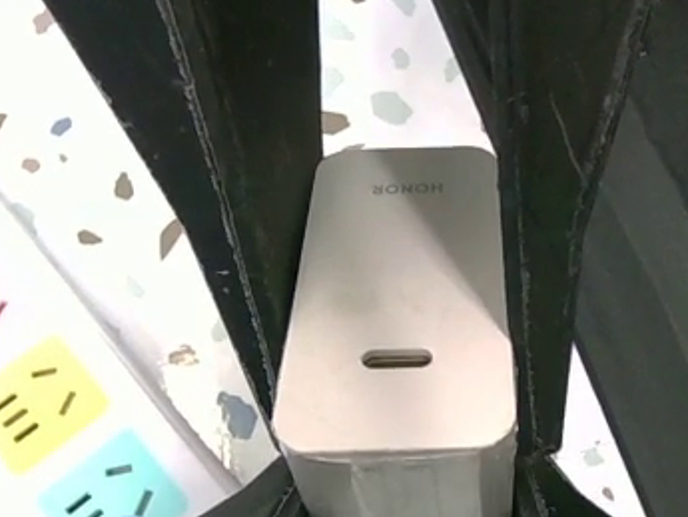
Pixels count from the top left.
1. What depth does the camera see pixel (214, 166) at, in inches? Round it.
~4 inches
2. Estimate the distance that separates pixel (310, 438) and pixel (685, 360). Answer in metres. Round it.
~0.22 metres
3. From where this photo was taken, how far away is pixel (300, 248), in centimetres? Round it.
~11 centimetres
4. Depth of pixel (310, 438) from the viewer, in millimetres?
~90 millimetres
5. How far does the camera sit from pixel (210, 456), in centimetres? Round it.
~25 centimetres
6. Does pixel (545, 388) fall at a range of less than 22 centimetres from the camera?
yes
